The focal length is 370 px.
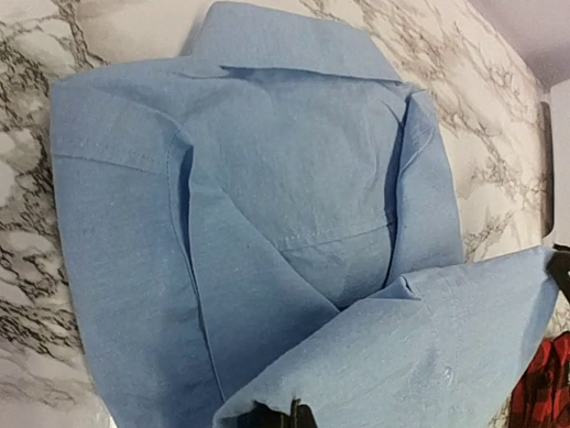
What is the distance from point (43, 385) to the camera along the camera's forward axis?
127 mm

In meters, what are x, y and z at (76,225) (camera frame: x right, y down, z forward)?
(-0.088, 0.004, 0.140)

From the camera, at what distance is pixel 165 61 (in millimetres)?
165

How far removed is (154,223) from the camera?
158mm

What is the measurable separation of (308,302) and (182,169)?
94 millimetres

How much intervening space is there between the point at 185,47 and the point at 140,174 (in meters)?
0.077

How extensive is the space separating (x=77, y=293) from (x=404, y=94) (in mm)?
254

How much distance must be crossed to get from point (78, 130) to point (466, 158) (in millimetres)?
312

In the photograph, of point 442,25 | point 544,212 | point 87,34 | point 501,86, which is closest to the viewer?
point 87,34

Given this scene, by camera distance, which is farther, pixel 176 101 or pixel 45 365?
pixel 176 101

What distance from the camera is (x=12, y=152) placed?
5.19 inches

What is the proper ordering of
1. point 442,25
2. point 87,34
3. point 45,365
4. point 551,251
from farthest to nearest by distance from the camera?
point 442,25
point 551,251
point 87,34
point 45,365

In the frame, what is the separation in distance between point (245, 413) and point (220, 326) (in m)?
0.080

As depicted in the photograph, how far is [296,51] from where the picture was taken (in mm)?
211

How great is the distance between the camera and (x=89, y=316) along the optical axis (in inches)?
5.52

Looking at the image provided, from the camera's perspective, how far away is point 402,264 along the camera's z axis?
23.3cm

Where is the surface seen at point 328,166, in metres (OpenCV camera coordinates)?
(0.026, -0.028, 0.216)

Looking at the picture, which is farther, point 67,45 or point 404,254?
point 404,254

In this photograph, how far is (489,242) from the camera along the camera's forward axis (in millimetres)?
327

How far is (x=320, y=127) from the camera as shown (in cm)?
21.7

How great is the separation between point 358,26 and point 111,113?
7.78 inches

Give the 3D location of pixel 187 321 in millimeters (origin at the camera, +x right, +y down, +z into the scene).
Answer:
(-45, 49, 162)

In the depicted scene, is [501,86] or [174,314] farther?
[501,86]
